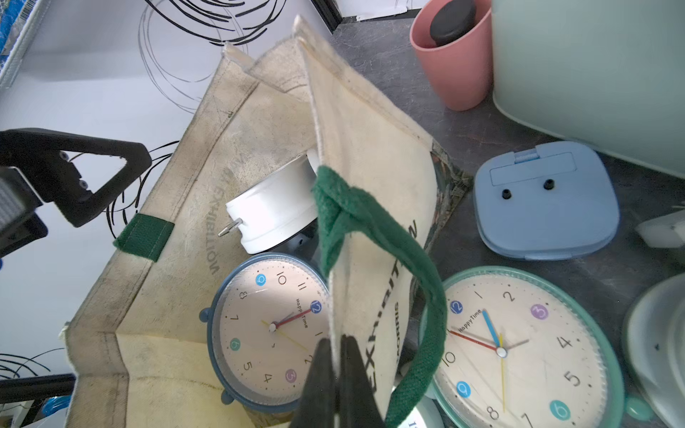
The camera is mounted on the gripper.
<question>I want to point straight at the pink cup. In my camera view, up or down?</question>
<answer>up</answer>
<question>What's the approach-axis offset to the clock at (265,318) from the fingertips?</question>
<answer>around 9.2 cm</answer>
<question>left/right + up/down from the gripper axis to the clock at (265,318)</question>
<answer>left 6.5 cm; down 8.9 cm</answer>
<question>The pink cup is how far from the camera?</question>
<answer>around 23.8 cm</answer>
